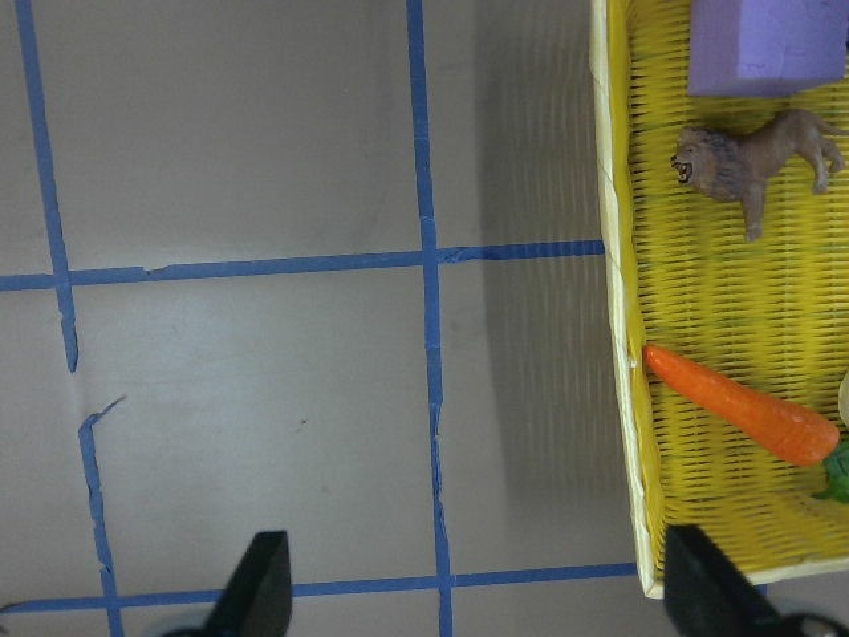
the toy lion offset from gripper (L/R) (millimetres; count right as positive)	+163
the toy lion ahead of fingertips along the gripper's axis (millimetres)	219
